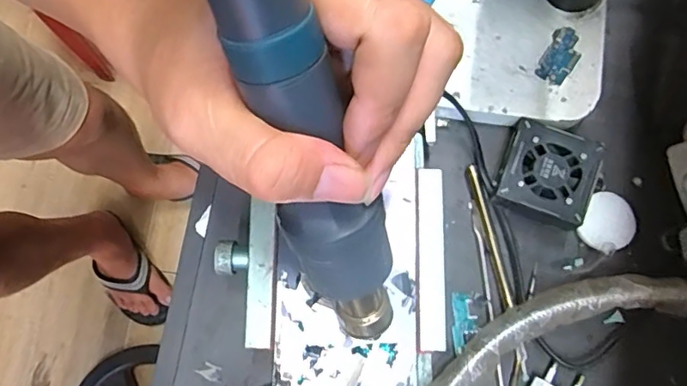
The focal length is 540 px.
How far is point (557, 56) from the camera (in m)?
0.356
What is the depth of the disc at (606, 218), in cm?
35.6
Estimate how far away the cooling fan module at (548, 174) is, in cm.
35.7
